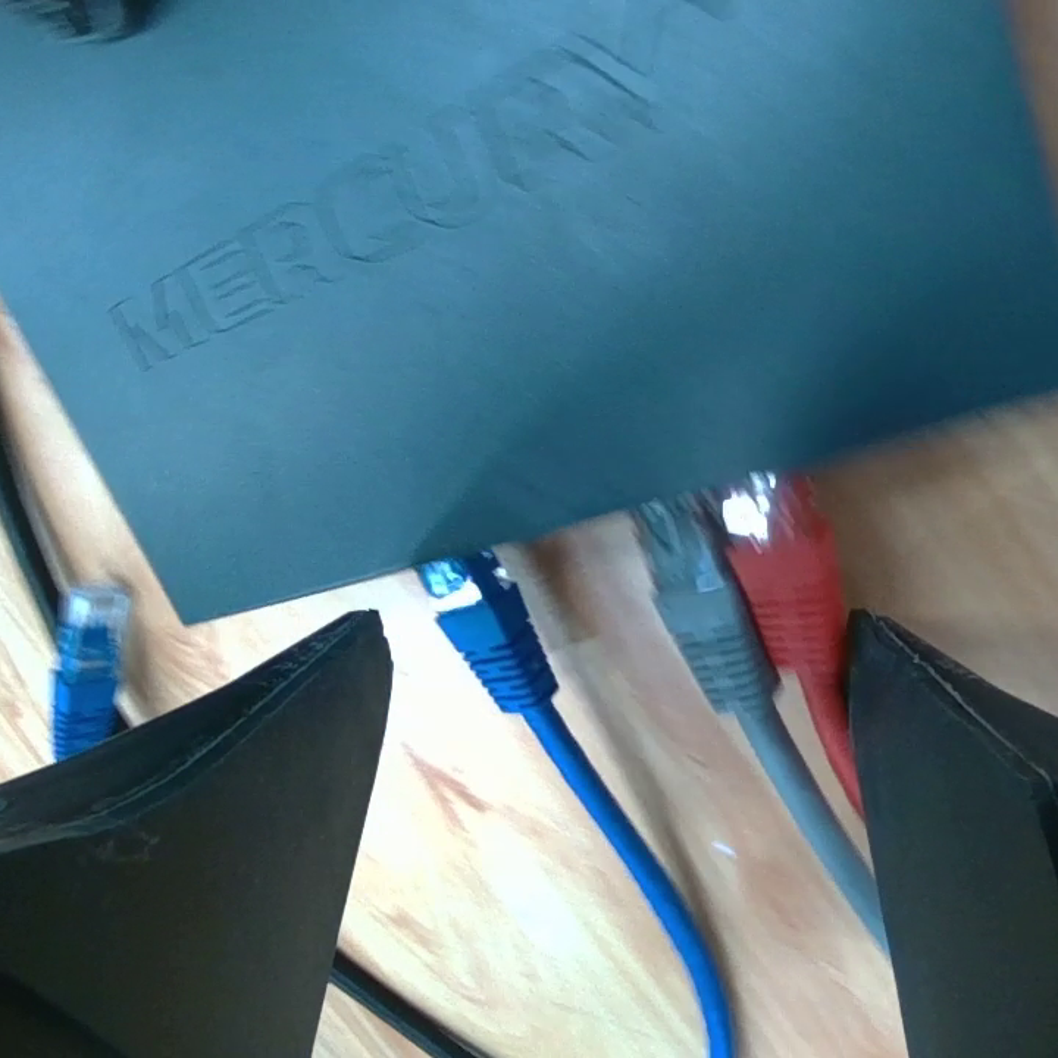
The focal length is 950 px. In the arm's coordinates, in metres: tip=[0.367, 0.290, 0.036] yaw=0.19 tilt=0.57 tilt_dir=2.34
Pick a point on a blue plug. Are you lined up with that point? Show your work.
Blue plug: at (495, 639)
Going straight down, the gripper lands at: (644, 583)
Offset right in the image ≈ -0.021 m
Offset up in the image ≈ -0.006 m
Image right, in the arm's axes = (cos(yaw), sin(yaw)) = (cos(0.19), sin(0.19)) = (0.982, 0.189)
Image up, in the arm's axes = (-sin(yaw), cos(yaw)) = (-0.189, 0.982)
Move = offset right * image right + offset up * image up = -0.021 * (0.982, 0.189) + (-0.006) * (-0.189, 0.982) = (-0.019, -0.010) m
New position = tip + move = (0.367, 0.290) + (-0.019, -0.010) = (0.348, 0.280) m
Length of the move = sqrt((-0.019)^2 + (-0.010)^2) = 0.021 m
Lined up (within 0.02 m)? 0.021 >= 0.02, so no
